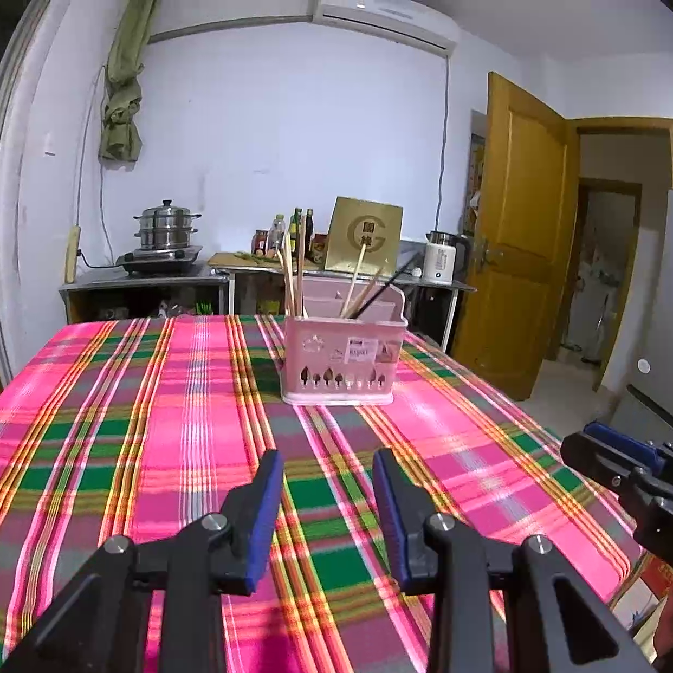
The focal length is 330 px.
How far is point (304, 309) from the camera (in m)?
0.401
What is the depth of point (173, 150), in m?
1.272
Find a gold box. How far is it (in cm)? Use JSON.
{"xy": [358, 221], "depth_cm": 122.5}
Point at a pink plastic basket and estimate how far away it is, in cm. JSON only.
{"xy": [337, 363], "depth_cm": 39.9}
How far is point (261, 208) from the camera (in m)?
1.520
